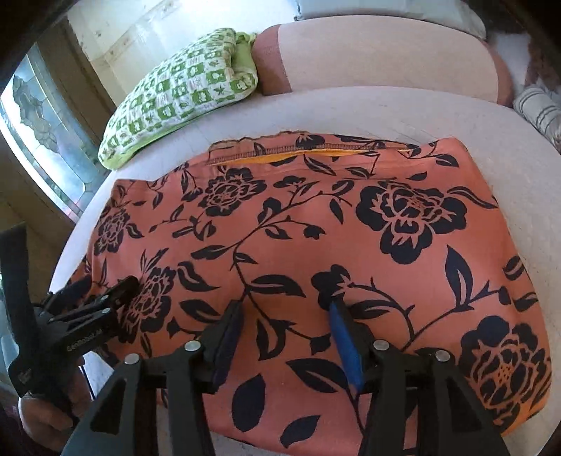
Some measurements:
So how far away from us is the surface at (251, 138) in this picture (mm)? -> About 227 millimetres.
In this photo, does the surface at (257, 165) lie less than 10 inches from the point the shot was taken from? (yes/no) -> Yes.
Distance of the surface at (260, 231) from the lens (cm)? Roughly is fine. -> About 15 centimetres.
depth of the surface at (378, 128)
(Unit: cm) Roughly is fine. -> About 24 centimetres.
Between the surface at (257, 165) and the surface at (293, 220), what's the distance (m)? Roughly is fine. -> About 0.10 metres.
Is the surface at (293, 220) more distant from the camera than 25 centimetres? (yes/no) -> No.
